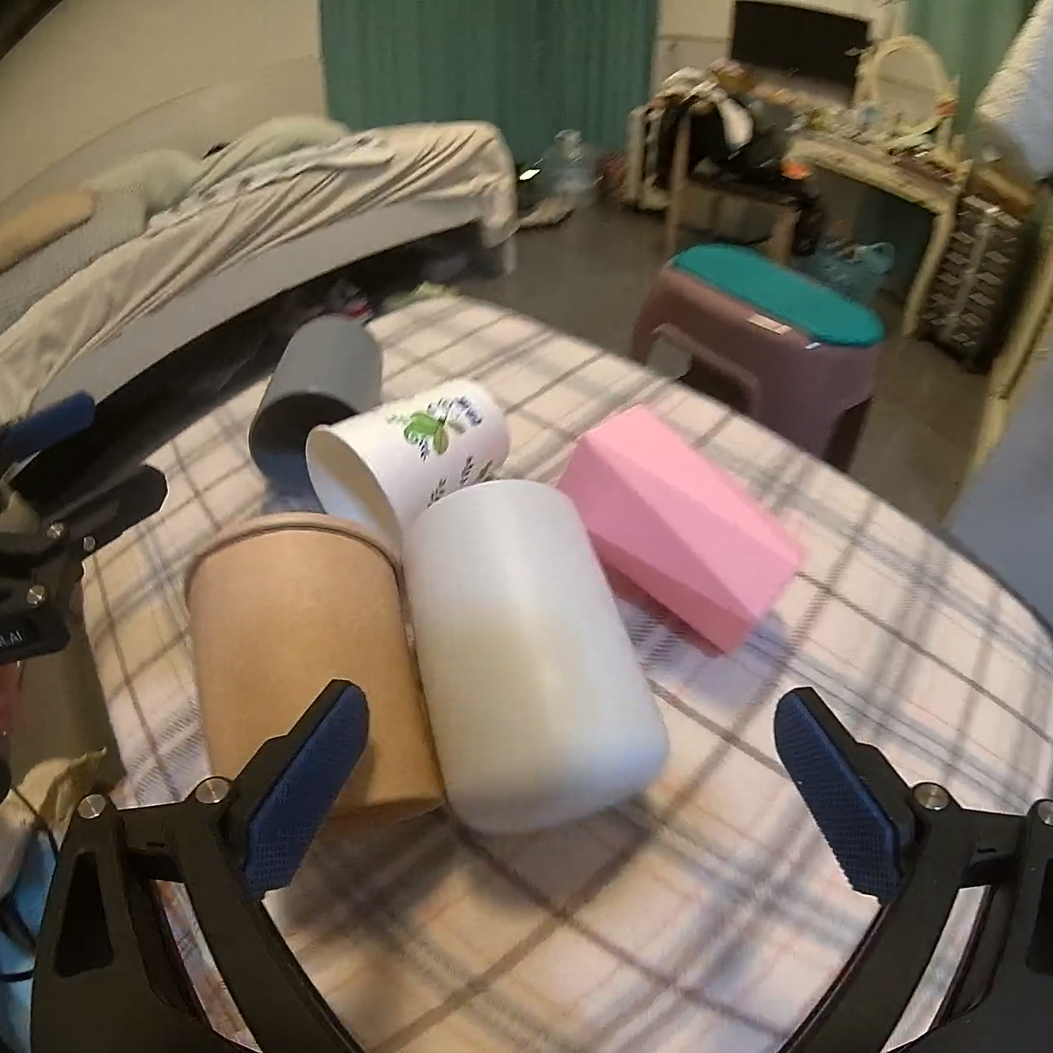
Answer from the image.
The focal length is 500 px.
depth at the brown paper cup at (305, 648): 4.7 inches
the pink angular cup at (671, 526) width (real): 2.3 inches
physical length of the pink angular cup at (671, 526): 3.8 inches
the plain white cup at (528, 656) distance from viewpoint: 5.1 inches
